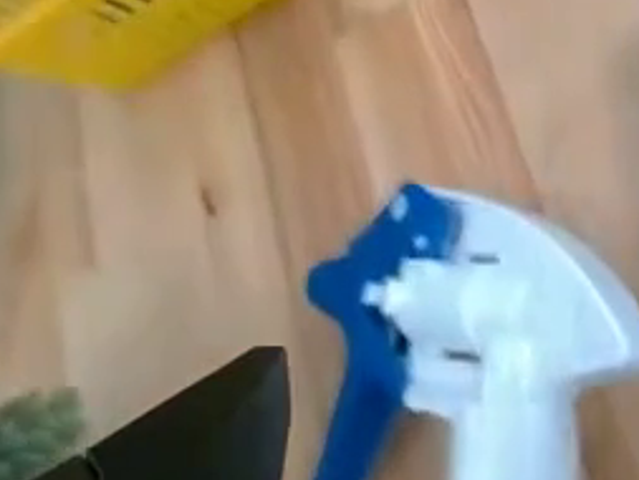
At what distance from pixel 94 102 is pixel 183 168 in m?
0.061

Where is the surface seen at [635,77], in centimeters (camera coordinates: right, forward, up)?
(7.8, 19.3, 4.0)

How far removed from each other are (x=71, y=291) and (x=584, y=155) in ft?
0.619

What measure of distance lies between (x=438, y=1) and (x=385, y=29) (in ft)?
0.061

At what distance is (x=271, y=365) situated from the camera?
0.100 metres

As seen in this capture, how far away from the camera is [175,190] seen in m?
0.283

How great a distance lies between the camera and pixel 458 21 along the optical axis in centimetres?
22.9

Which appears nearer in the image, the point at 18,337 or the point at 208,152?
the point at 208,152

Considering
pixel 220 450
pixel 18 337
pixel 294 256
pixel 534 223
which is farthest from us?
pixel 18 337

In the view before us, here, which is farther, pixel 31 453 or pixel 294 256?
pixel 294 256

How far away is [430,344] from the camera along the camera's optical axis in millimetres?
168

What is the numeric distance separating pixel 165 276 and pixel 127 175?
0.045 m

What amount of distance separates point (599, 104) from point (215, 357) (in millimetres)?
134

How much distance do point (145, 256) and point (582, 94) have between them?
0.507 feet

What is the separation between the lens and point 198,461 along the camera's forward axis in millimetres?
75

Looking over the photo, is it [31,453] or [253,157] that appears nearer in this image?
[31,453]

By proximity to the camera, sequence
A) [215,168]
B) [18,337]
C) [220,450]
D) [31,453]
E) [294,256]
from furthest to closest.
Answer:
[18,337] → [215,168] → [294,256] → [31,453] → [220,450]

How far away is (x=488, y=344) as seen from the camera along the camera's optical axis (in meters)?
0.150

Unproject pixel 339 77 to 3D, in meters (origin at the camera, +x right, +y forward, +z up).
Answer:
(0.007, 0.251, 0.050)

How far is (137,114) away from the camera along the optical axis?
304 millimetres

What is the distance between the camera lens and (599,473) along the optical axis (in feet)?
0.579

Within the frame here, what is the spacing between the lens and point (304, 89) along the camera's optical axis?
25.9cm

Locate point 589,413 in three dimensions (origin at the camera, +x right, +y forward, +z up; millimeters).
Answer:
(62, 181, -40)
